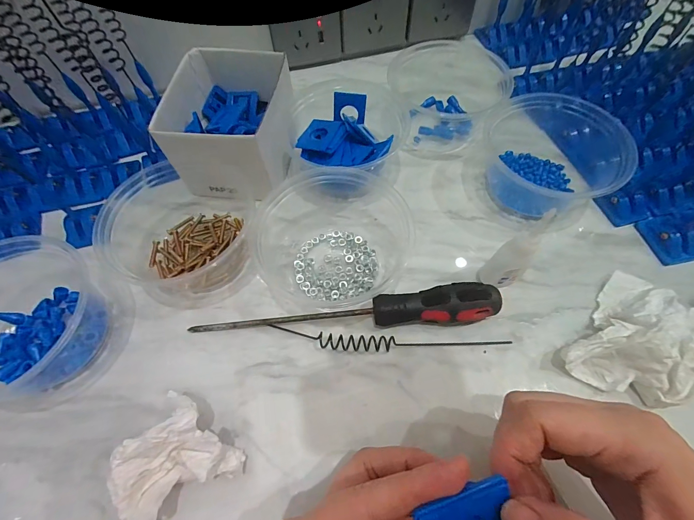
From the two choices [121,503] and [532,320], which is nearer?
[121,503]

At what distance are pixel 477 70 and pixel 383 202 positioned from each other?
24.2 cm

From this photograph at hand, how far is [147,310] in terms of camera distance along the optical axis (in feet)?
0.900

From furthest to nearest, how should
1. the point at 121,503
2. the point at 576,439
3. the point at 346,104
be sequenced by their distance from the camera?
the point at 346,104, the point at 121,503, the point at 576,439

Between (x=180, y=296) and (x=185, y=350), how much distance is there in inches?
1.83

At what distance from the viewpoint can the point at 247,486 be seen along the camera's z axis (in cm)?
21.5

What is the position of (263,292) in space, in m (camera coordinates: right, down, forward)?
(-0.070, 0.028, 0.276)

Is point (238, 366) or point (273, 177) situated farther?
point (273, 177)

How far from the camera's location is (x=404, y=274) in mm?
281

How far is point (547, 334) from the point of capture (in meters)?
0.254

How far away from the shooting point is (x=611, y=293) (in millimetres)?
262

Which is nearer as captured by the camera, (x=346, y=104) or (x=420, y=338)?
(x=420, y=338)

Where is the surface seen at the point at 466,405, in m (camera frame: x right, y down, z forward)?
(0.085, 0.103, 0.232)

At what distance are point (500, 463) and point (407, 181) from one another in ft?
0.816

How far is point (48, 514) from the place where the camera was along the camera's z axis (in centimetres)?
20.9

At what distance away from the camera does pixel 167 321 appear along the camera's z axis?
0.887 ft

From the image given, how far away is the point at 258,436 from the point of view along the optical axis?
227mm

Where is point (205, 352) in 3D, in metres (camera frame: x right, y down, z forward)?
(-0.111, 0.073, 0.258)

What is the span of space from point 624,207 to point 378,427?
0.949ft

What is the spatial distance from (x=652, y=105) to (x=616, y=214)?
142 millimetres

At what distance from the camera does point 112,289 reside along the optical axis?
0.278 metres

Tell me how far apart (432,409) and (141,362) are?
0.734ft

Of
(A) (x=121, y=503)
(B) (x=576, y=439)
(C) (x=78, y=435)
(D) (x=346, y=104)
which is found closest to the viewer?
(B) (x=576, y=439)
